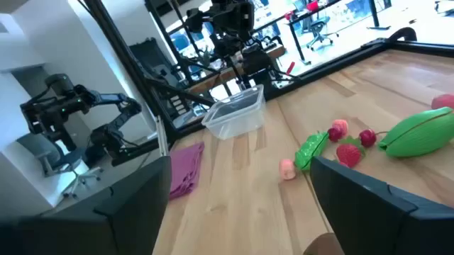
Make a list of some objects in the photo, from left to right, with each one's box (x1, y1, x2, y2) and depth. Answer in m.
purple cloth: [170, 142, 204, 200]; 0.561 m
clear plastic container: [201, 85, 265, 140]; 0.562 m
pink toy fruit: [279, 159, 297, 180]; 0.363 m
green bumpy vegetable: [294, 132, 328, 171]; 0.375 m
office chair: [306, 16, 333, 51]; 3.833 m
red round fruit: [328, 128, 343, 142]; 0.391 m
pink toy fruit: [332, 120, 348, 137]; 0.402 m
red strawberry: [336, 136, 365, 168]; 0.323 m
red round fruit: [359, 129, 377, 148]; 0.341 m
green bumpy vegetable: [379, 107, 454, 157]; 0.274 m
pink toy fruit: [431, 94, 454, 110]; 0.331 m

